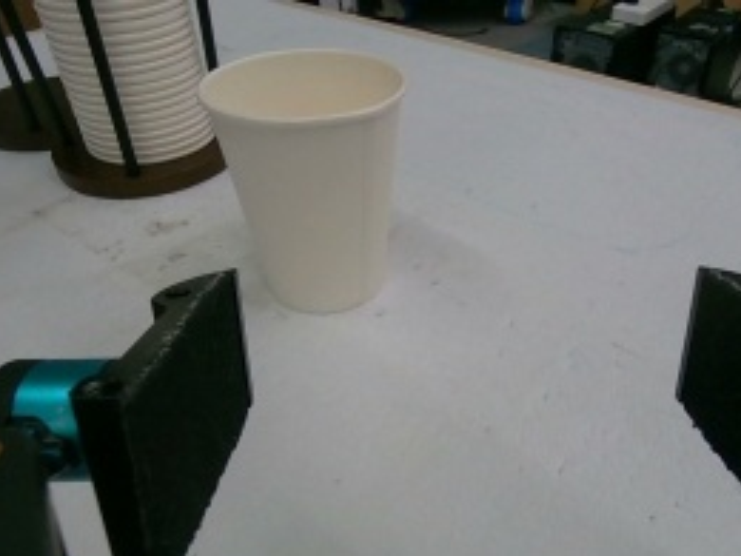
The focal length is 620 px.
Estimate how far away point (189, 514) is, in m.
0.086
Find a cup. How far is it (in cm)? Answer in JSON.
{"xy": [280, 152], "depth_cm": 21.2}
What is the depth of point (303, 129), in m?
0.205
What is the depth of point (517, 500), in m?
0.200
